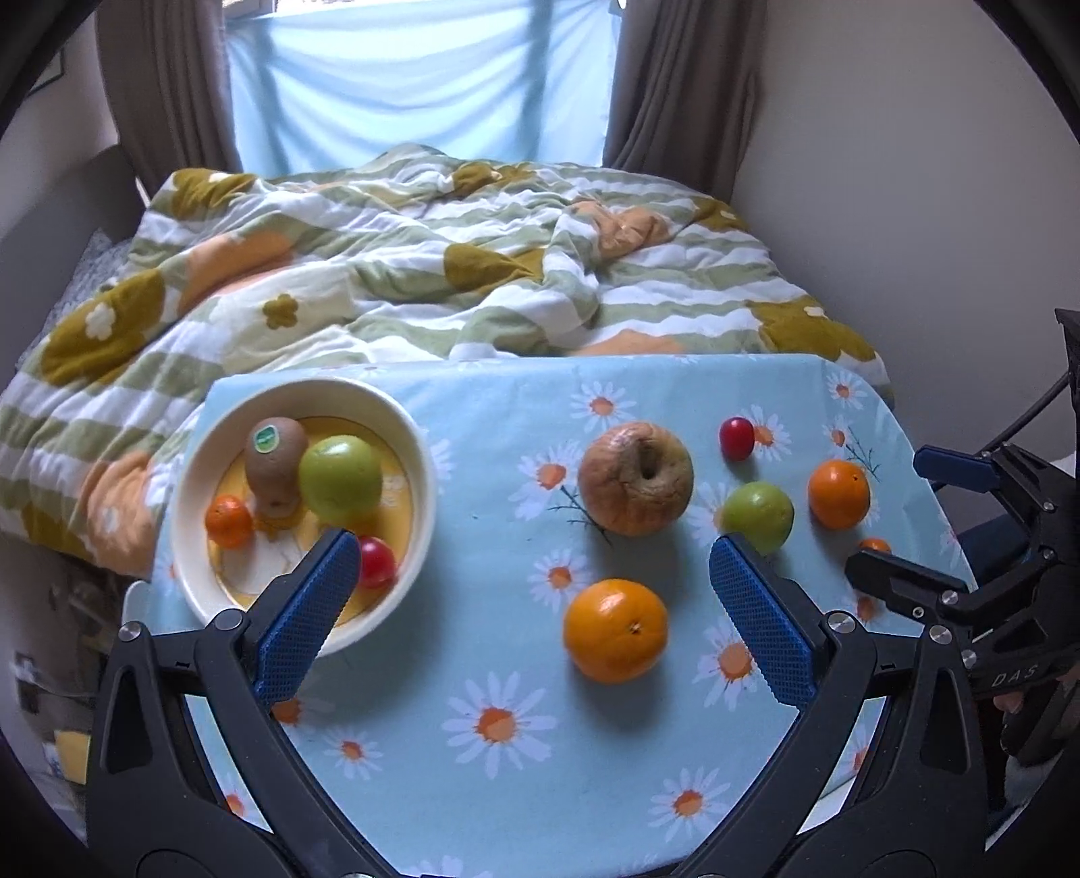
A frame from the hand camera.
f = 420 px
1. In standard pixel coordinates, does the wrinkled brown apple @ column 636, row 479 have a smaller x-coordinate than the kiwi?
no
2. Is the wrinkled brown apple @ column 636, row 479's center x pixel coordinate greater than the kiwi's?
yes
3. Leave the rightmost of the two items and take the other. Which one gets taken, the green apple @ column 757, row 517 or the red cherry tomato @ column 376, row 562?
the red cherry tomato
